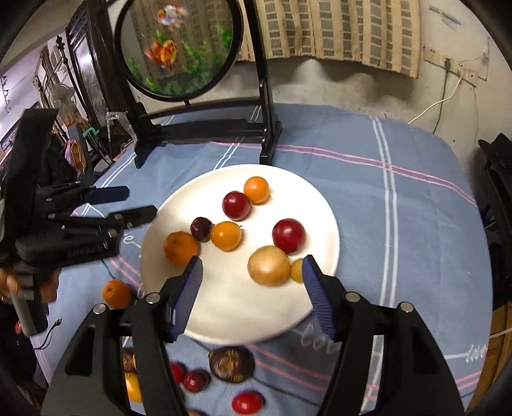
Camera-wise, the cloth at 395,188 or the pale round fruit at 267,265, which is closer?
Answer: The pale round fruit
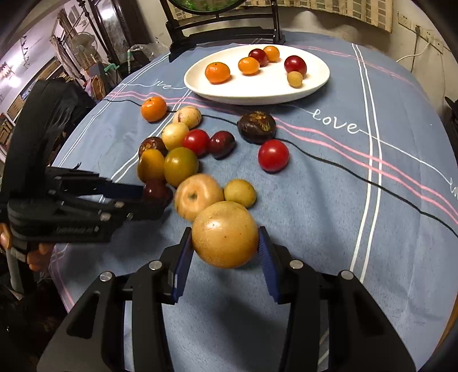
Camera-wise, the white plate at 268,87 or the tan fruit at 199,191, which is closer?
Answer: The tan fruit
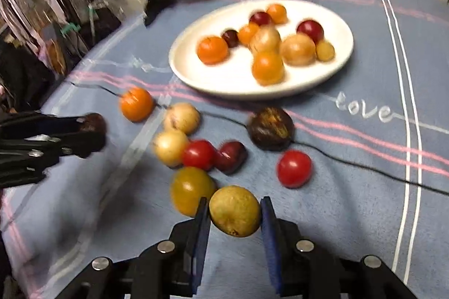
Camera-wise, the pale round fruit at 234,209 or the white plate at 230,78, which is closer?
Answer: The pale round fruit
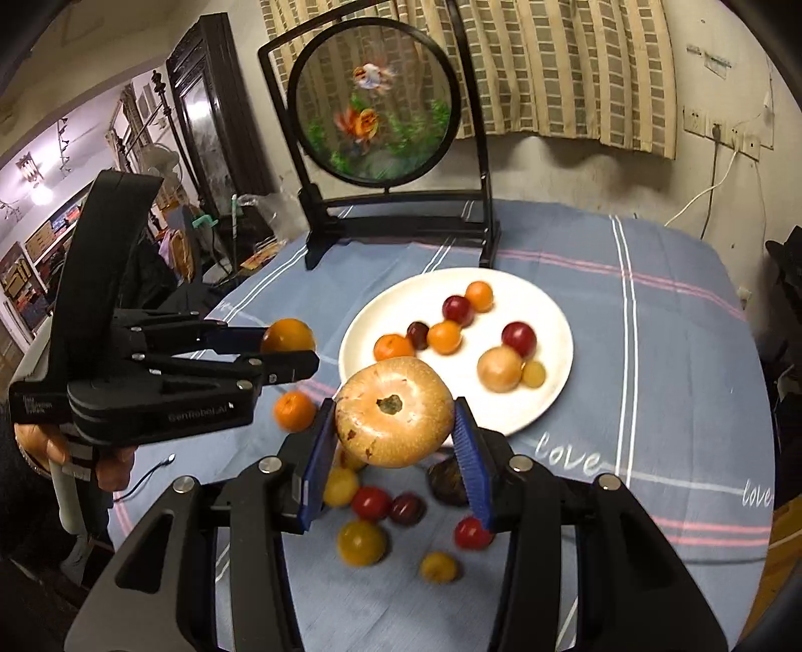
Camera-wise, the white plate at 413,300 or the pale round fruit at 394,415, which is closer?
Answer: The pale round fruit
